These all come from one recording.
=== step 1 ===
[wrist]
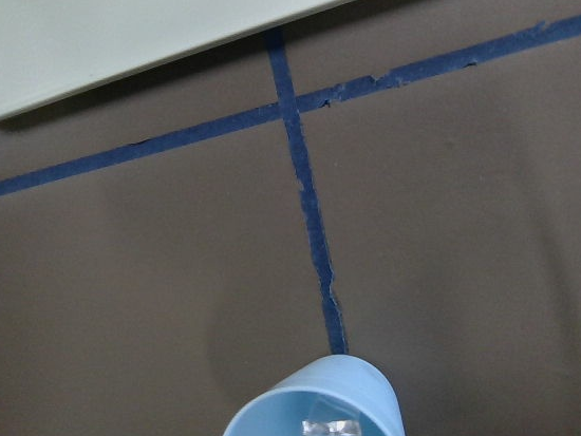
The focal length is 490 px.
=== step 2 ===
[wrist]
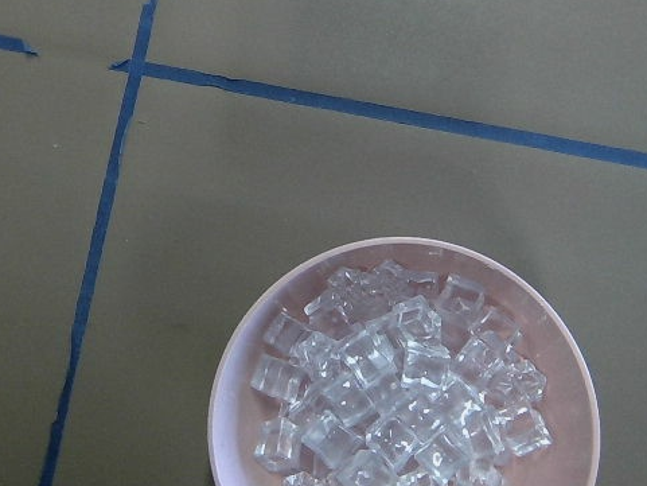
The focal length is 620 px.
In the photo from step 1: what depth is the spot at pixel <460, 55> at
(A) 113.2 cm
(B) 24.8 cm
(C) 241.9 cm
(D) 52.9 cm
B
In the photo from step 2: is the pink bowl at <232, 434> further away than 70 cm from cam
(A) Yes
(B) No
B
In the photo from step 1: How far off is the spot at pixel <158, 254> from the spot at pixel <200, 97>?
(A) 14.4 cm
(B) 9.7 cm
B
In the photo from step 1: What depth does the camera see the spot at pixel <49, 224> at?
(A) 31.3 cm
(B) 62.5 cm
A
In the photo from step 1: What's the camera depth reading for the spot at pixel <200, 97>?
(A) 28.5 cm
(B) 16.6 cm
A
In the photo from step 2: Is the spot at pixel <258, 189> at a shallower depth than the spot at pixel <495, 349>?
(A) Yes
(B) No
B
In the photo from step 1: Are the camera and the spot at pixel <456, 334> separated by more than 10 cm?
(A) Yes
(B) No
A
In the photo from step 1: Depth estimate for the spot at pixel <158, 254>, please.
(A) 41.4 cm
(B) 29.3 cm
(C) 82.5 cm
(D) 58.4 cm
B
